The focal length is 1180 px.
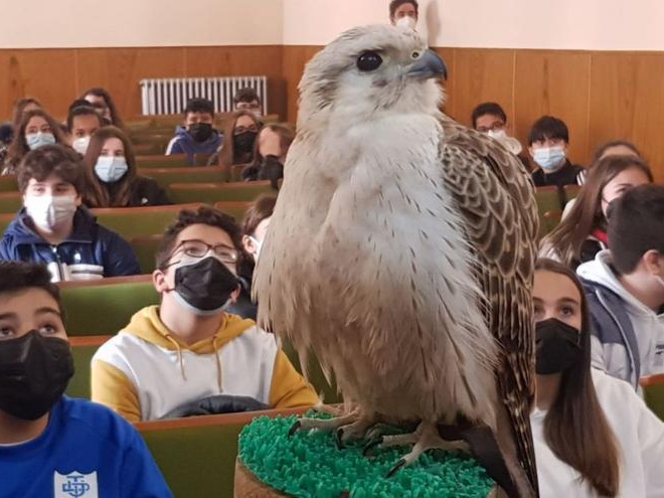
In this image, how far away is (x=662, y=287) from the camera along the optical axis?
11.6 feet

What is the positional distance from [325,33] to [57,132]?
549 cm

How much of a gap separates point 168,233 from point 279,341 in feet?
6.29

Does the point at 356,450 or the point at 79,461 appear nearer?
the point at 356,450

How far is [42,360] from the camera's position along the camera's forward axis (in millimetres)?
2331

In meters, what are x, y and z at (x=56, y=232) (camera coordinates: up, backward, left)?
(0.06, -4.74, 1.11)

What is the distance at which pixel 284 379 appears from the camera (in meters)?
3.25

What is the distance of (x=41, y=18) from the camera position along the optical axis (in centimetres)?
1312

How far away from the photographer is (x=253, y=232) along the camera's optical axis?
3.90 m

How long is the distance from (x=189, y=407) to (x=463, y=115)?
7824mm

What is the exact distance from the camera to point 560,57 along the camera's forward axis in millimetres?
9002

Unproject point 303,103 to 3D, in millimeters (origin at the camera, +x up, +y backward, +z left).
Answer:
(173, -1400, 34)

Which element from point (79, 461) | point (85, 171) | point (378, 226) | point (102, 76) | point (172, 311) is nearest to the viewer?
point (378, 226)

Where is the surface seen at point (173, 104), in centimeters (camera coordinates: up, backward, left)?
(170, -1384, 186)

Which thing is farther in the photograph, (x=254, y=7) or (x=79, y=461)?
(x=254, y=7)

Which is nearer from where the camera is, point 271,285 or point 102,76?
point 271,285

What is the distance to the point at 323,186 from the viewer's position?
137 centimetres

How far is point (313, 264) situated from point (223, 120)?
9.60 meters

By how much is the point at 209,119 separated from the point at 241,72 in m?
4.79

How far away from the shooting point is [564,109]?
9105mm

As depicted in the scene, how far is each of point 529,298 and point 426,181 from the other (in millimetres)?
260

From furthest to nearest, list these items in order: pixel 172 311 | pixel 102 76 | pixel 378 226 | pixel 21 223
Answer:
pixel 102 76 → pixel 21 223 → pixel 172 311 → pixel 378 226

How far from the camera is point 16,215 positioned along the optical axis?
493 cm
